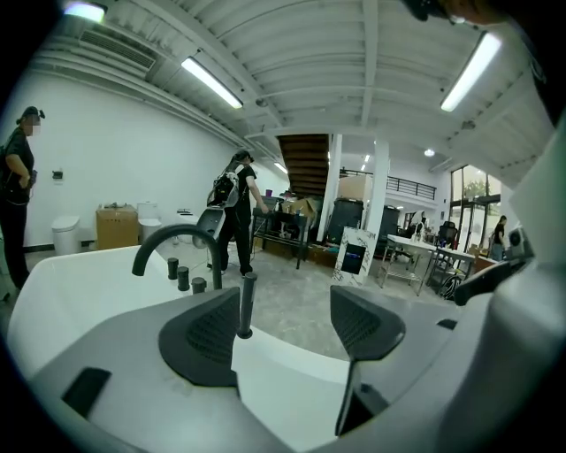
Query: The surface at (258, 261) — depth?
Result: Approximately 212 cm
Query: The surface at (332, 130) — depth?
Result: Approximately 222 cm
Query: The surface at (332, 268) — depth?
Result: Approximately 229 cm
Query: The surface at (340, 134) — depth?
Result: Approximately 226 cm
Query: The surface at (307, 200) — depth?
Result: Approximately 242 cm
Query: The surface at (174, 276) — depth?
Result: Approximately 42 cm
